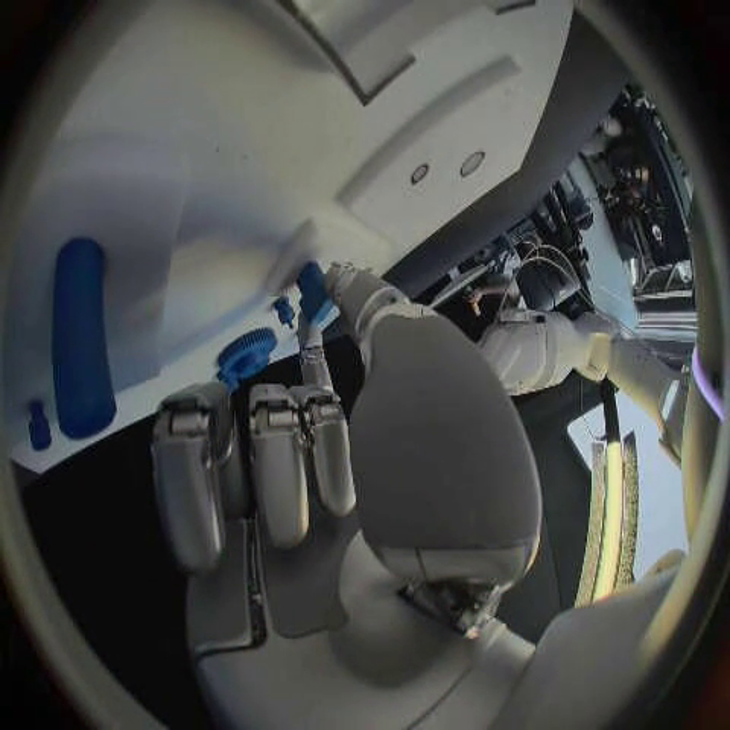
How far apart are the point at (242, 286) and the point at (248, 190) in real space, point to point?
About 5.8cm.
How far apart are the point at (355, 160) and the point at (393, 154) in real space, point to point?
About 2.0cm.
How far apart are the point at (426, 198) and the point at (276, 333) in real space, point to point?
About 18.0cm.
